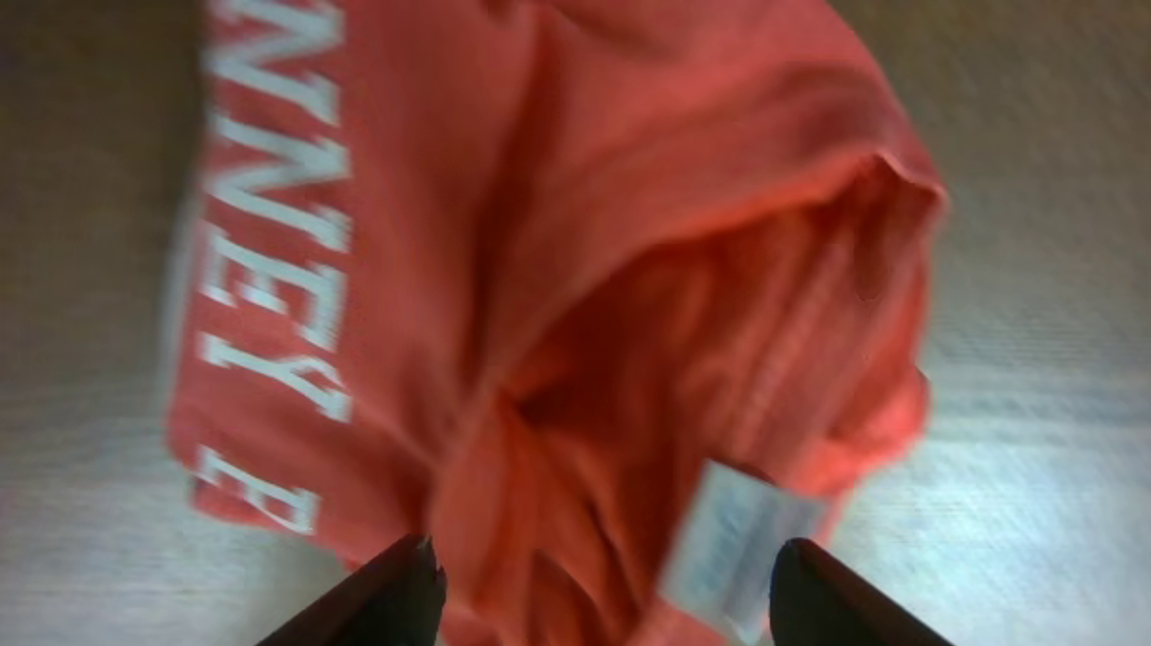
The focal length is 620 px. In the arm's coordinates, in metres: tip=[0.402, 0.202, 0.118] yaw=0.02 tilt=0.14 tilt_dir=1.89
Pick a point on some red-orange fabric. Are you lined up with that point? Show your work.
Red-orange fabric: at (637, 191)
Spot straight below the gripper: (617, 387)
Gap right in the image ≈ 0.005 m
Gap up in the image ≈ 0.052 m
Image right, in the arm's axes = (cos(yaw), sin(yaw)) = (cos(0.02), sin(0.02)) = (1.000, 0.020)
Image up, in the arm's axes = (-sin(yaw), cos(yaw)) = (-0.020, 1.000)
Move = gap right × image right + gap up × image up = 0.005 × (1.000, 0.020) + 0.052 × (-0.020, 1.000) = (0.004, 0.052) m
Target = tip + move = (0.402, 0.202) + (0.004, 0.052) = (0.406, 0.254) m
Distance to move = √(0.004² + 0.052²) = 0.052 m
Lined up (within 0.02 m)? 0.052 ≥ 0.02, so no
